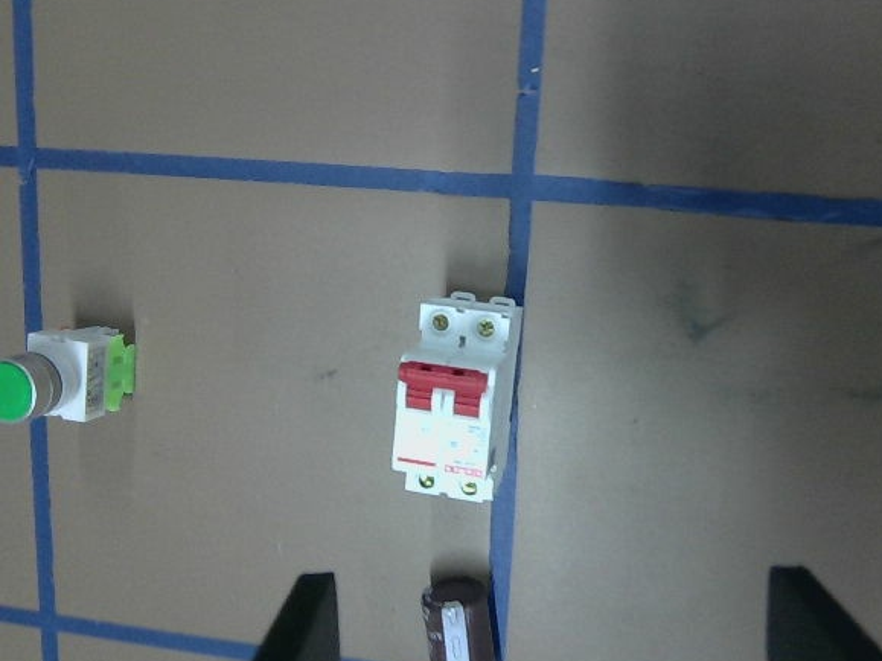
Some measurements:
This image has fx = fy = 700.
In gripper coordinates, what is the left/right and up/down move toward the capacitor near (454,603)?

29 millimetres to the left / 78 millimetres down.

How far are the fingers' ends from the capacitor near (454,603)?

Approximately 166 millimetres.

